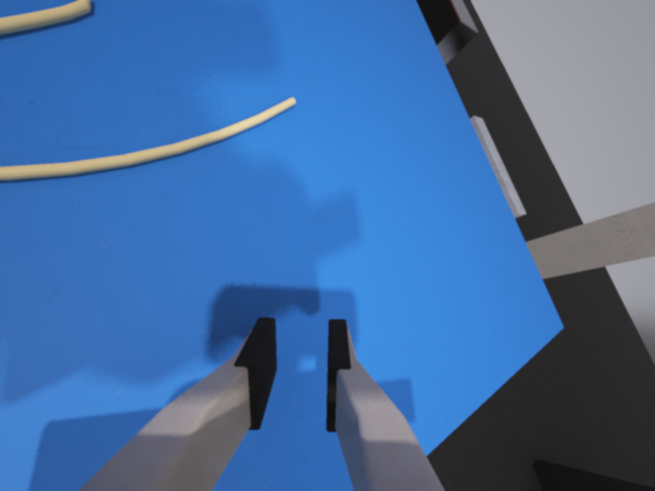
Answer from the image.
Compared with the fingertips, pixel x=328, y=13 sits off to the side by 0.3 in to the right.
The gripper's remaining advance to be level with pixel x=448, y=325 is 3.1 in.
Measured from the camera, pixel x=125, y=243 is 4.2 in away.
